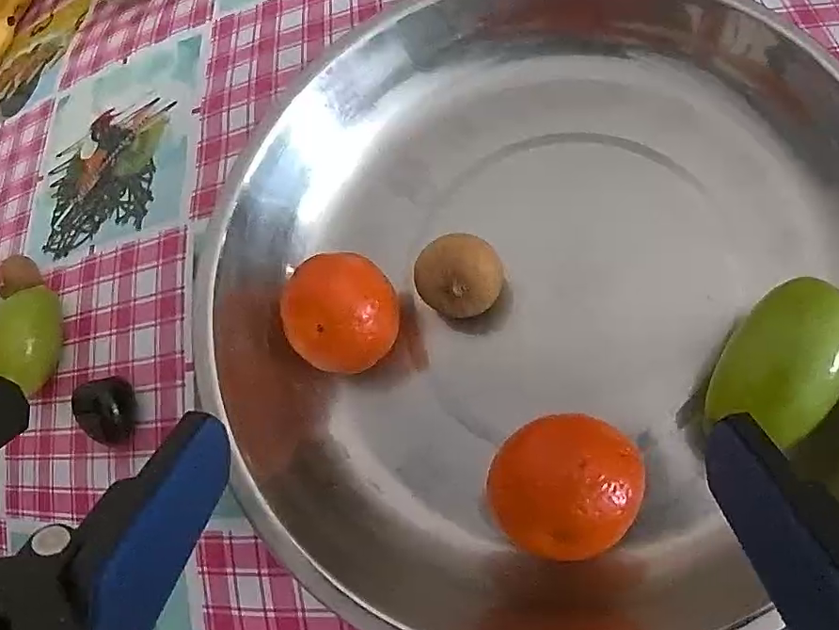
[request] Compared with the metal bowl at x=652, y=148, is the small brown fruit at x=458, y=271 down or up in the picture?
[reply] down
[request] relative to the metal bowl at x=652, y=148, is the small brown fruit at x=458, y=271 left or right in the picture?
[reply] left
[request] Is the small brown fruit at x=458, y=271 thinner than 0.01 meters across? (Y/N)
[reply] N
